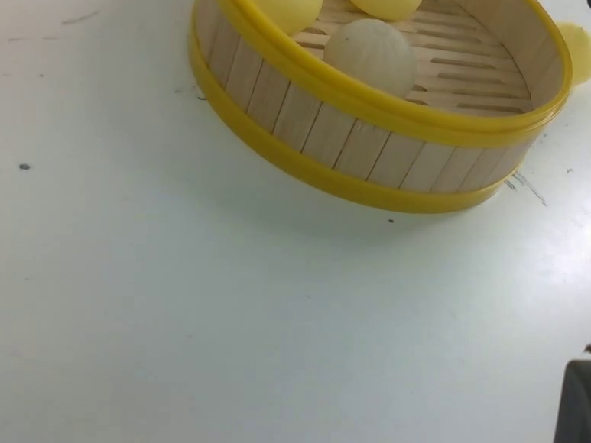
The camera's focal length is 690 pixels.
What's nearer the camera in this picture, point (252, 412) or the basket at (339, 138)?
Should be point (252, 412).
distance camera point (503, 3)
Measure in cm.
Its depth is about 46.7 cm.
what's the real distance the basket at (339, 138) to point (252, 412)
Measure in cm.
~14.3 cm
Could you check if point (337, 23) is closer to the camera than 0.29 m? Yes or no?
No
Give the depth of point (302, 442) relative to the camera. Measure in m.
About 0.273 m from the camera.
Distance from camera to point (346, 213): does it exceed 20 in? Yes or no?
No
